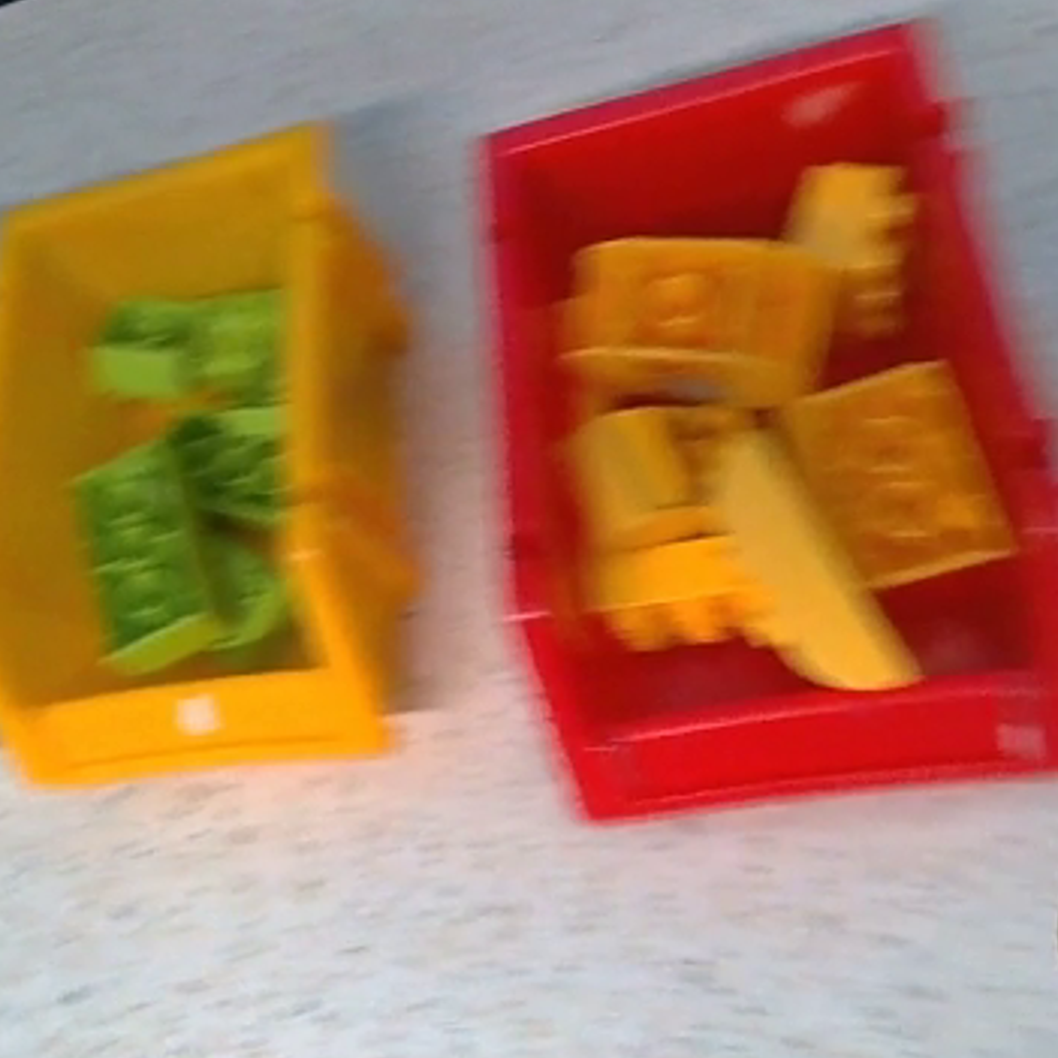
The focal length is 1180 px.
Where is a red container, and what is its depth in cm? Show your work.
Location: (685, 727)
Edge pixels: (741, 67), (820, 792)
Size in pixels = √((820 − 741)² + (792 − 67)²) = 729 px
Real size ≈ 18.2 cm
Distance = focal length × real size ÷ size in pixels = 1180 × 18.2 ÷ 729 = 29.5 cm
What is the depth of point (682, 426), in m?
0.31
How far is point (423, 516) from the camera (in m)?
0.38
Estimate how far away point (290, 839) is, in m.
0.35
